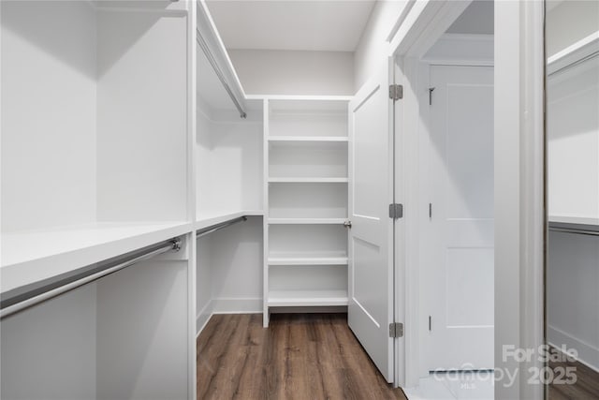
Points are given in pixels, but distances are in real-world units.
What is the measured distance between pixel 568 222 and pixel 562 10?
49cm

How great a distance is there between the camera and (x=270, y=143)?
2553mm

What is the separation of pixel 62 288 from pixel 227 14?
229 cm

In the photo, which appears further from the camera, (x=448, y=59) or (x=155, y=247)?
(x=448, y=59)

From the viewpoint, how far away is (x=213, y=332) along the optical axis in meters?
2.30

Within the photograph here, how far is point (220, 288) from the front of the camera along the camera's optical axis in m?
2.70

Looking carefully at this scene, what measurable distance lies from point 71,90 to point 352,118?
173cm

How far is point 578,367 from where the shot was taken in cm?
67

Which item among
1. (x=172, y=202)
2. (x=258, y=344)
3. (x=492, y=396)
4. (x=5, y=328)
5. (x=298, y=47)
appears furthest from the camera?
(x=298, y=47)

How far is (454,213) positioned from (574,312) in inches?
45.2

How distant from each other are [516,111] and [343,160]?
192 centimetres

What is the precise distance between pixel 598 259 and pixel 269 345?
1.89 m

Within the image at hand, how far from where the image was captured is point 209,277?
2.65 m

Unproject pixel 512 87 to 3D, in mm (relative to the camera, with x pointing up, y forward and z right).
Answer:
(305, 800, 578)

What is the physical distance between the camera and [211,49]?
5.11 ft

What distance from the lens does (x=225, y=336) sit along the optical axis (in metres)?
2.21

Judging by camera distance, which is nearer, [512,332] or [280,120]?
[512,332]

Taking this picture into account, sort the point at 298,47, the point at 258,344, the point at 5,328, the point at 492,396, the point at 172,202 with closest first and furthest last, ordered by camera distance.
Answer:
the point at 5,328, the point at 172,202, the point at 492,396, the point at 258,344, the point at 298,47

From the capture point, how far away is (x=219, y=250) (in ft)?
8.86

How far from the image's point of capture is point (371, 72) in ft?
7.00

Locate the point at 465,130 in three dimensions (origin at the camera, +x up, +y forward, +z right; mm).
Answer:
(415, 1764, 995)

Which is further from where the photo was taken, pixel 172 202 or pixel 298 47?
pixel 298 47

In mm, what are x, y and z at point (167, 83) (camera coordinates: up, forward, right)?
(447, 1135, -510)
